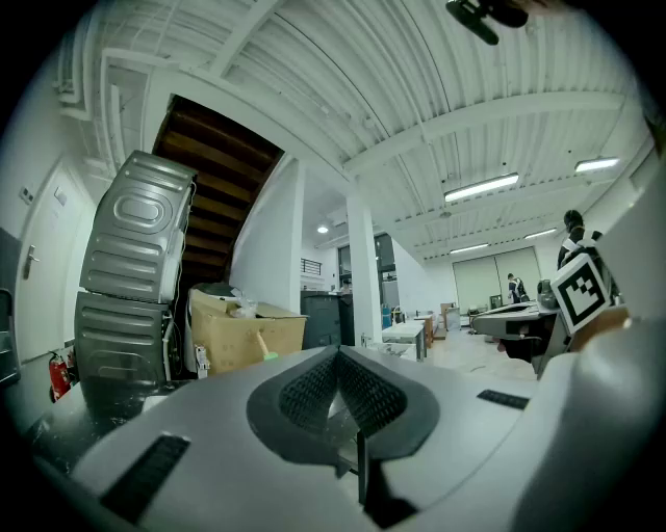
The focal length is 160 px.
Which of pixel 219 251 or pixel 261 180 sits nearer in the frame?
pixel 261 180

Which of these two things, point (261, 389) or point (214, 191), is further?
point (214, 191)

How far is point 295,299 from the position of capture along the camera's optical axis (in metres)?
1.161

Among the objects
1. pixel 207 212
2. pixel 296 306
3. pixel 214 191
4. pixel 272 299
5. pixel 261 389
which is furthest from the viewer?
pixel 207 212

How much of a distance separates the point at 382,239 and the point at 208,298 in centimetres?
590.0

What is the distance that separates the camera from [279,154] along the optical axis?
58.11 inches

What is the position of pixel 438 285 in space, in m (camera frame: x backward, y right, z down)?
(-4.959, 3.618, 0.609)

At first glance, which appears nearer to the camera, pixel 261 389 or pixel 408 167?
pixel 261 389

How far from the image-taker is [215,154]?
118.8 centimetres

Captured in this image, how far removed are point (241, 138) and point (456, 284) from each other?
6.518 metres

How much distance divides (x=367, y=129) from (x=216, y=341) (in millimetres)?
2162

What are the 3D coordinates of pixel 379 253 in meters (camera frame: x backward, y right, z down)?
(-5.973, 1.691, -0.584)

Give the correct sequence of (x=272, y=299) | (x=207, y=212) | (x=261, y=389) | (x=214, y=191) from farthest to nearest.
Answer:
1. (x=207, y=212)
2. (x=214, y=191)
3. (x=272, y=299)
4. (x=261, y=389)

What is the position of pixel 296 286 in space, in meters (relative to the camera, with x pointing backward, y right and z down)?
(-1.194, -0.308, 0.142)

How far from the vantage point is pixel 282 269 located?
1.258 meters

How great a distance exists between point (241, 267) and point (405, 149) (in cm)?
250.4

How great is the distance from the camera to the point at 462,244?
12.598ft

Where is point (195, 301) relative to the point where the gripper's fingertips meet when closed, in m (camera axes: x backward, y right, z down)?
(-0.703, -0.923, 0.168)

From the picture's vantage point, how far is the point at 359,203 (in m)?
1.961

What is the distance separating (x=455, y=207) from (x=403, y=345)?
110.00 inches

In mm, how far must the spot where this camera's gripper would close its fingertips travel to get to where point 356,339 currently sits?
1719

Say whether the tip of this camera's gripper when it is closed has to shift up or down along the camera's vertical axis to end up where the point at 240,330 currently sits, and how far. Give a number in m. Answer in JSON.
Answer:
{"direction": "down", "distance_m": 0.233}

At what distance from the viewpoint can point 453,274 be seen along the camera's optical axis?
471.1cm

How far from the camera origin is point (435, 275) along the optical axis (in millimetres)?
5075

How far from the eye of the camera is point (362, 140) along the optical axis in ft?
4.915

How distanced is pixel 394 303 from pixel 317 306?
461.0 centimetres

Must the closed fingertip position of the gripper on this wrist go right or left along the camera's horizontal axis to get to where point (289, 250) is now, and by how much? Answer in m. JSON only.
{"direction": "left", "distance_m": 0.379}
